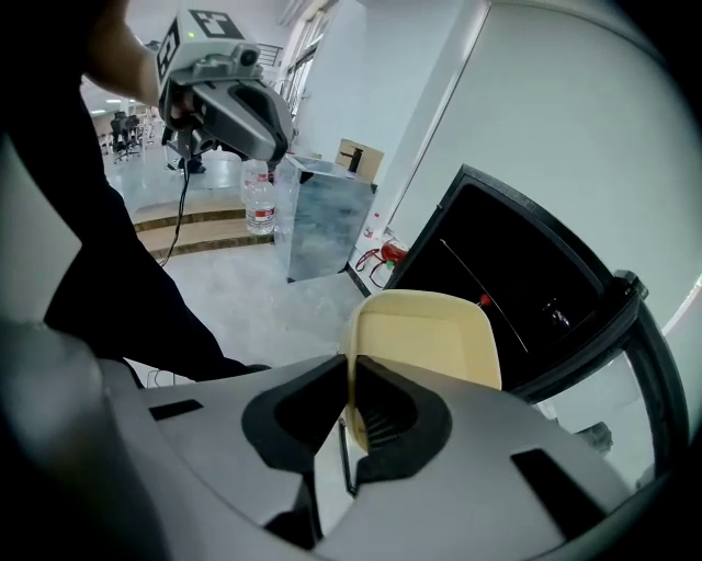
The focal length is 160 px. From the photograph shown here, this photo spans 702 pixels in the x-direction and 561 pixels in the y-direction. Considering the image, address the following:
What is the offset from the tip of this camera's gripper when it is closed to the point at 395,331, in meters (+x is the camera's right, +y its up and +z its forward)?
(0.049, 0.000, 0.045)

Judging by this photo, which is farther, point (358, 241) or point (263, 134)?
point (358, 241)

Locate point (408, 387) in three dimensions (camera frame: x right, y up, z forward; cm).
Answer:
(2.7, -5.3, 6.8)

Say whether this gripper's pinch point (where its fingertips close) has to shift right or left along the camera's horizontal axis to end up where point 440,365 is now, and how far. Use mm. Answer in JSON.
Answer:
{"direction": "right", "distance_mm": 101}

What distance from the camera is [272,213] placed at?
1339 millimetres

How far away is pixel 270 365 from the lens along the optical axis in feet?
2.677

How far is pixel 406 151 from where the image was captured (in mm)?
901

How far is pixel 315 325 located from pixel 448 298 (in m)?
1.046

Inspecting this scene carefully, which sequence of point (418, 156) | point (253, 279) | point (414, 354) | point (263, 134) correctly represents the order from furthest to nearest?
point (253, 279), point (418, 156), point (414, 354), point (263, 134)

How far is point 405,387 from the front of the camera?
0.223ft

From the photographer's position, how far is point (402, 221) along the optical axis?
1.229m

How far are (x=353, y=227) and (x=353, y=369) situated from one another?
1.174 m

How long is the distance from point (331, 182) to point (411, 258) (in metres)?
0.687

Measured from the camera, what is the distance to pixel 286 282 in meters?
1.269

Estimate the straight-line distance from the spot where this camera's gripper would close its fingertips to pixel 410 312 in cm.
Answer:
8.3

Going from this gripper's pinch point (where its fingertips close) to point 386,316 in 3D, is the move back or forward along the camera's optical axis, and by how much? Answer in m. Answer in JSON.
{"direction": "forward", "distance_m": 0.045}

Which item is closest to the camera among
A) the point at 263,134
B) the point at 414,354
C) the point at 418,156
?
the point at 263,134

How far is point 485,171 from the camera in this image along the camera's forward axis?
680mm

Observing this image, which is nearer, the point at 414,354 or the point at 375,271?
the point at 414,354

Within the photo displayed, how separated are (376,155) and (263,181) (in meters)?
0.917

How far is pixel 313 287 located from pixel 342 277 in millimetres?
302

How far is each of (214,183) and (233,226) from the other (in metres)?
0.810

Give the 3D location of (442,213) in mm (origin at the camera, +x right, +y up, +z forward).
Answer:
(216, 150, 348)

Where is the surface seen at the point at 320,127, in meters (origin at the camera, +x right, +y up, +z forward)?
(-0.343, 1.698, 1.490)

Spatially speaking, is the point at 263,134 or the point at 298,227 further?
the point at 298,227

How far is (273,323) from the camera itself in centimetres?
99.9

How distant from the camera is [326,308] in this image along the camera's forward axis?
3.990 feet
